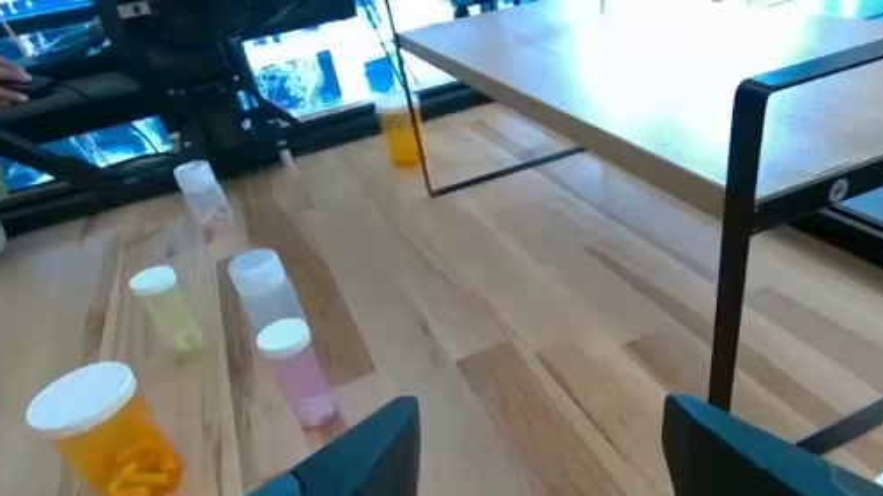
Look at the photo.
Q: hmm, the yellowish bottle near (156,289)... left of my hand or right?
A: left
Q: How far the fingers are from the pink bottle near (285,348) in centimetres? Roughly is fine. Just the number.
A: 21
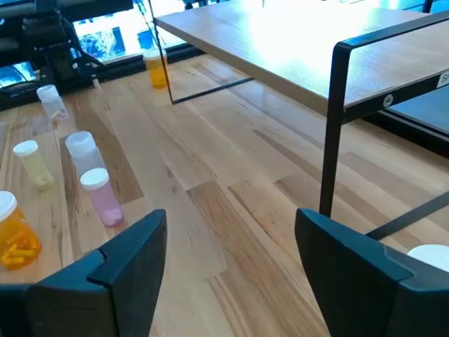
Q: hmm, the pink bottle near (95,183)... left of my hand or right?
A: left
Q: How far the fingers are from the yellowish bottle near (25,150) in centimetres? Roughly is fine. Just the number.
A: 34
